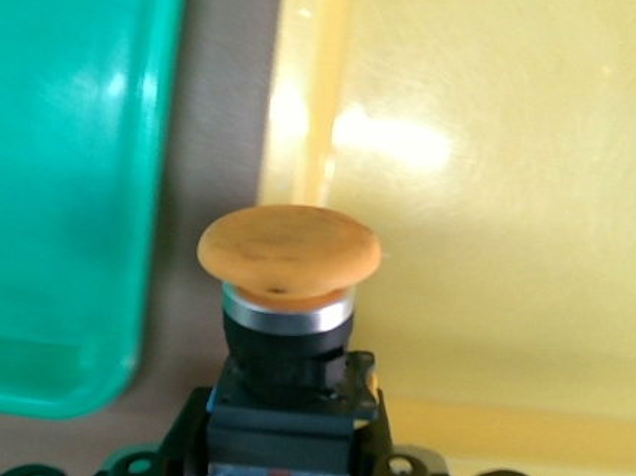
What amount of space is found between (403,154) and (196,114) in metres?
0.084

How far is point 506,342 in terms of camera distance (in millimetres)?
240

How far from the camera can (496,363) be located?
24.1 cm

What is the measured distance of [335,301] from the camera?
0.128m

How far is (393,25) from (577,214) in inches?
4.26

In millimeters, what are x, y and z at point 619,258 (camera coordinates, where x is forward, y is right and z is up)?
(237, 126, -9)

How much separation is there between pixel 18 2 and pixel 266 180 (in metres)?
0.120

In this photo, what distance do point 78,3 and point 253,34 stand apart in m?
0.068

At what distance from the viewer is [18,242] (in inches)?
9.00

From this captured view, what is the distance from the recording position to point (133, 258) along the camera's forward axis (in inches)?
8.22

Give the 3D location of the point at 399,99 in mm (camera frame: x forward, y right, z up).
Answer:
(225, 32, 55)

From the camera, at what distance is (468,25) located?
0.223 meters

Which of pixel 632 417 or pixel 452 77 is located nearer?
pixel 452 77

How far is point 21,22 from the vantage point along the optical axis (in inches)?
8.57

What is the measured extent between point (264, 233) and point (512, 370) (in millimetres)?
156

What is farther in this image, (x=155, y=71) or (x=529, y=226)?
(x=529, y=226)

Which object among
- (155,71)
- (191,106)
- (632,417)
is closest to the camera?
(155,71)

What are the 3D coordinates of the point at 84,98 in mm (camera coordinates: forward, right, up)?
(222, -91, 55)

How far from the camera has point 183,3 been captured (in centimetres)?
21.9

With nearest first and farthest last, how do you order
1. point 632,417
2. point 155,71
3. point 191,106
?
point 155,71
point 191,106
point 632,417

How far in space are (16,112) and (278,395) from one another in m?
0.166

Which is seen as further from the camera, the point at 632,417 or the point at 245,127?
the point at 632,417

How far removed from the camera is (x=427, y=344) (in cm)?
23.9
